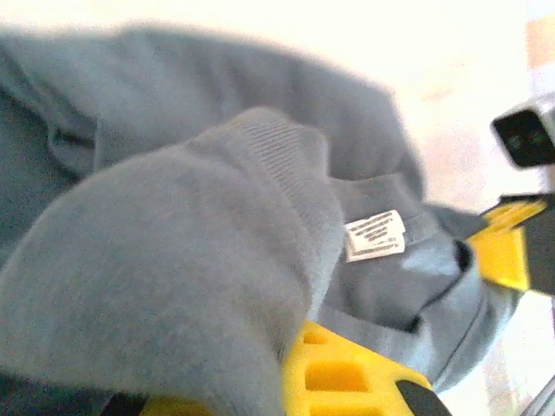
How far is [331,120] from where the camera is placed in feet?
0.804

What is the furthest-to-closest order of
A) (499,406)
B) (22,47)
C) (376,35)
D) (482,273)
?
(499,406) > (376,35) > (482,273) > (22,47)

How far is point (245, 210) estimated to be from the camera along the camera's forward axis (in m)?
0.071

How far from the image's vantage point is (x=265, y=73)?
0.720ft

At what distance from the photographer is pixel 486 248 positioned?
0.695 feet

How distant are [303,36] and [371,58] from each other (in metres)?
0.080

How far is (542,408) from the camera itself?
514mm

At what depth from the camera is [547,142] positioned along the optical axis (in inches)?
9.15

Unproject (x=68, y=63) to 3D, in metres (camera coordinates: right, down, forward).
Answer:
(-0.081, -0.056, 0.138)

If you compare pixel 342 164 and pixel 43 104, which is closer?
pixel 43 104

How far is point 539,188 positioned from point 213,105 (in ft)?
2.023

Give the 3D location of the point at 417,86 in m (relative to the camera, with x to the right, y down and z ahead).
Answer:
(0.134, -0.117, 0.349)

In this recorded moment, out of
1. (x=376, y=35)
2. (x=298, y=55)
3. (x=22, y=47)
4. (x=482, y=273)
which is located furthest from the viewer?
(x=376, y=35)

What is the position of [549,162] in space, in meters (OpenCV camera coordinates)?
(0.177, -0.030, 0.237)

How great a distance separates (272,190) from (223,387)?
0.040 metres

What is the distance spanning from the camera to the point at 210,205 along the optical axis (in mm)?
66

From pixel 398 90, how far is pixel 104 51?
9.93 inches

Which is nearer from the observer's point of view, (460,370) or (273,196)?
(273,196)

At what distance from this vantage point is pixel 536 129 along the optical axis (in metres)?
0.235

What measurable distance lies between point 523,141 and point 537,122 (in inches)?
0.75

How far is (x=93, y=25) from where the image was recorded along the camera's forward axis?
0.508 feet

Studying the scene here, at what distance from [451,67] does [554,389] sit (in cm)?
51.1

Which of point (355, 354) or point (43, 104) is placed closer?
point (355, 354)
